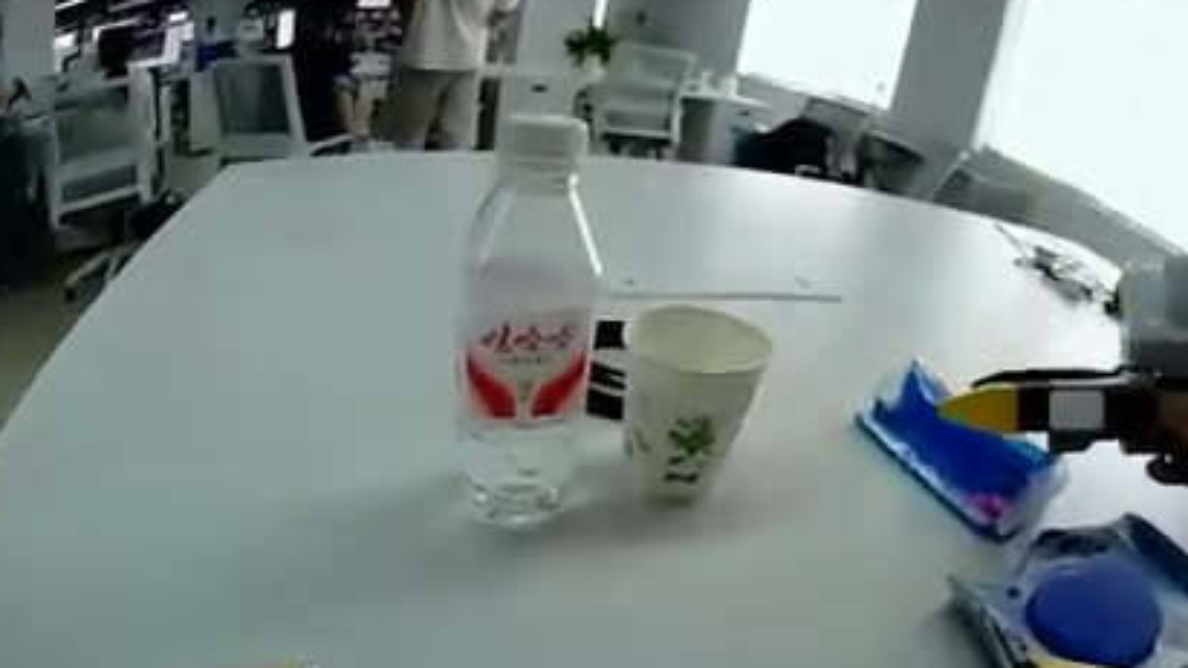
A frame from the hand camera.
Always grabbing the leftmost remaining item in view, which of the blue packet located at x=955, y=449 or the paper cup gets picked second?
The blue packet.

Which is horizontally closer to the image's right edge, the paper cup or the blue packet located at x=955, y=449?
The blue packet.

